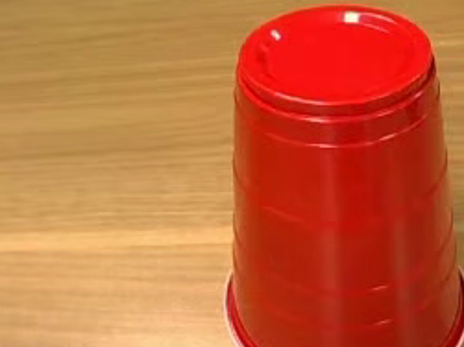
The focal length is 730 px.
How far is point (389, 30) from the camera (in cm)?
23.6
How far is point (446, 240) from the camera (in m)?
0.248
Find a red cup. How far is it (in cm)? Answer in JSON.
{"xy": [346, 290], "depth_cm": 23.0}
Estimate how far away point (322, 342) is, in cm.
24.0
